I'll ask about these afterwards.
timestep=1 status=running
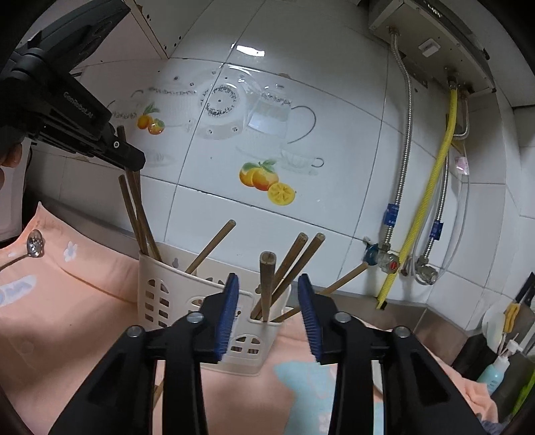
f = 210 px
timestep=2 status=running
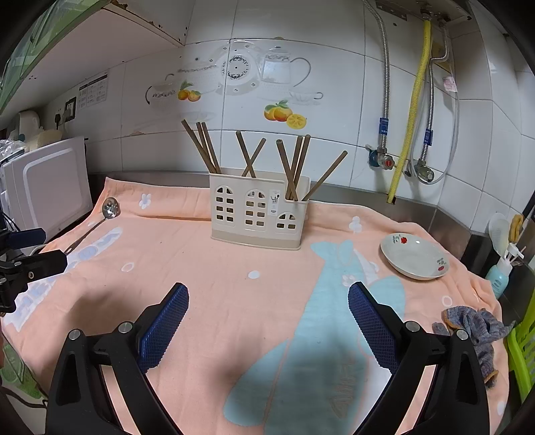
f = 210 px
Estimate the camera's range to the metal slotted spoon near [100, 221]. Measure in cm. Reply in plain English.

Somewhere near 44.8 centimeters.

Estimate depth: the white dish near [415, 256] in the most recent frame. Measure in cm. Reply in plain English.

About 40.1 centimeters.

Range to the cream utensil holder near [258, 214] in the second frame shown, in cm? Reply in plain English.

It's 39.4 centimeters away.

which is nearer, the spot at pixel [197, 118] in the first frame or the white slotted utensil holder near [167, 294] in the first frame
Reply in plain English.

It's the white slotted utensil holder near [167, 294] in the first frame.

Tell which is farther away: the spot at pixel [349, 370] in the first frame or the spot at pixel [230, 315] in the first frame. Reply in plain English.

The spot at pixel [230, 315] in the first frame.

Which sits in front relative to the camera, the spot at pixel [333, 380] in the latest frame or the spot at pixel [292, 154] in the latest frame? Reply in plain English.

It's the spot at pixel [333, 380] in the latest frame.

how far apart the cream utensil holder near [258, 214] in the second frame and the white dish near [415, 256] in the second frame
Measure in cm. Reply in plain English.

It's about 38.7 centimeters.

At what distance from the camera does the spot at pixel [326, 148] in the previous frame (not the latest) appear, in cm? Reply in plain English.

About 33.5 centimeters from the camera.

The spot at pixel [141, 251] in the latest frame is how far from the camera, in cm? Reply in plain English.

Looks like 36.1 centimeters.

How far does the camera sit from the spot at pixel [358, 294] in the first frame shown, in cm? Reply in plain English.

Roughly 37.9 centimeters from the viewpoint.

